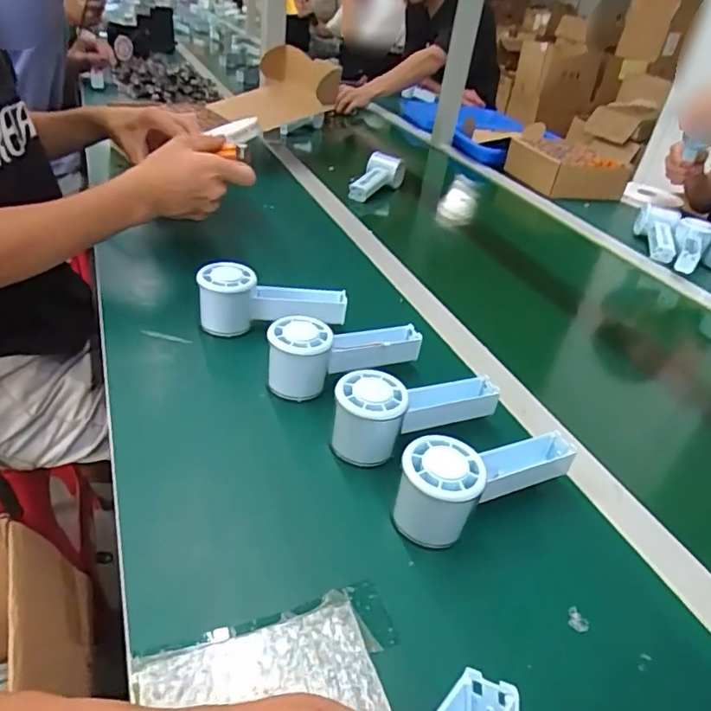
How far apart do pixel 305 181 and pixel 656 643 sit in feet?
2.961

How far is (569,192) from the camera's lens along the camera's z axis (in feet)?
3.724

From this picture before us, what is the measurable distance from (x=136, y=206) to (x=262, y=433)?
271 millimetres

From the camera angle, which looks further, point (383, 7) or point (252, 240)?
point (383, 7)

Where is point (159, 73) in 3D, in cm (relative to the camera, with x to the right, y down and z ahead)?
(-49.0, -70.4, 136.2)

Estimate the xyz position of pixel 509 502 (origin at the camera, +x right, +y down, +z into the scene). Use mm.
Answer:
(118, 113, 417)

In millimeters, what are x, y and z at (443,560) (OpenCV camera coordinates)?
(61, 142, 377)

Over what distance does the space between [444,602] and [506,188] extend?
1.055 metres

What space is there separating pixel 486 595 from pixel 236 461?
0.300m

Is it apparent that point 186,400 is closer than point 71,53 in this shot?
Yes

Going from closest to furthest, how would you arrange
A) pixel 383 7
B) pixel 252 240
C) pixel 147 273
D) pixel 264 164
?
1. pixel 147 273
2. pixel 252 240
3. pixel 264 164
4. pixel 383 7

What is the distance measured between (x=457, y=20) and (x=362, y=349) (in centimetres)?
111.8

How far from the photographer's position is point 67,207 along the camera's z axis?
0.530 meters

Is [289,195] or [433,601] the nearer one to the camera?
[433,601]

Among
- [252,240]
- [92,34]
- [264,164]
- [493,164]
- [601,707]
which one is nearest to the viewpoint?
[601,707]

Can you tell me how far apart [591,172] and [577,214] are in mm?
104

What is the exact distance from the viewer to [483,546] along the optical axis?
385 millimetres

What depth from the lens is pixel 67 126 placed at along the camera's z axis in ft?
2.614

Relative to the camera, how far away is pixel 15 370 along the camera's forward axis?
67.6 centimetres

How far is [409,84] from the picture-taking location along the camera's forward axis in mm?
1676

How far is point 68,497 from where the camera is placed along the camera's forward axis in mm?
1188

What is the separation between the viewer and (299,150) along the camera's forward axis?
136.2cm

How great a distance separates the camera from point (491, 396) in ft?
1.568
